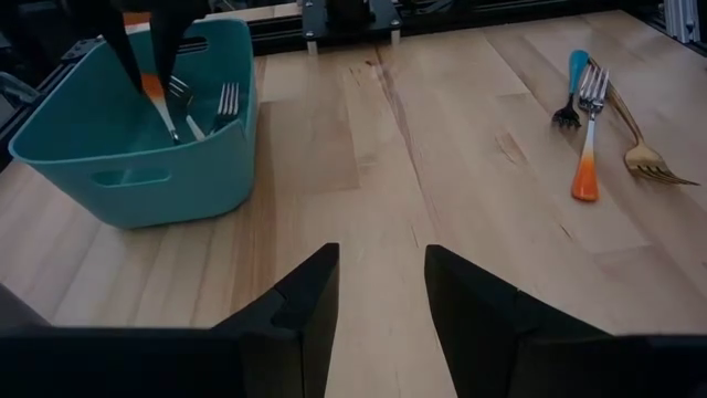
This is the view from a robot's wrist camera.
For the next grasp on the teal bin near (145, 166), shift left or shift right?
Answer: In this image, the teal bin near (145, 166) sits on the gripper's left.
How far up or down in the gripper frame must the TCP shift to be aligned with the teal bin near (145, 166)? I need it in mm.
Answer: Looking through the wrist camera, the vertical separation between the gripper's forward line and the teal bin near (145, 166) is 2 millimeters up.
